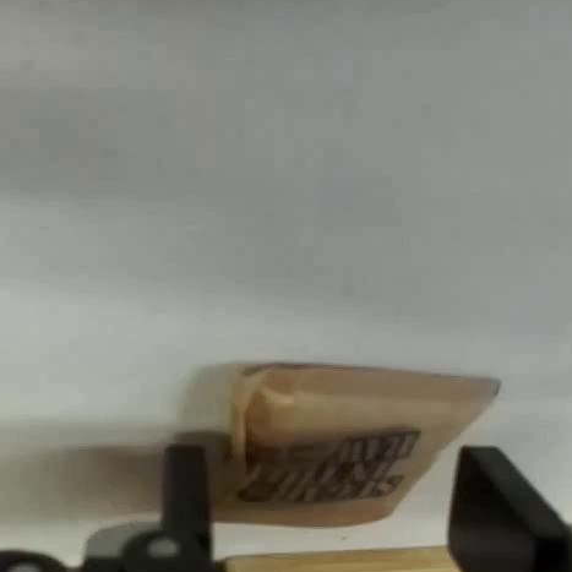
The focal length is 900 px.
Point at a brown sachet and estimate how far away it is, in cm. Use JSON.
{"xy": [353, 414], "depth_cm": 16.4}
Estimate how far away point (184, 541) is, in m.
0.129
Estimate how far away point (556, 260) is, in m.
0.153
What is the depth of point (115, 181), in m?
0.123
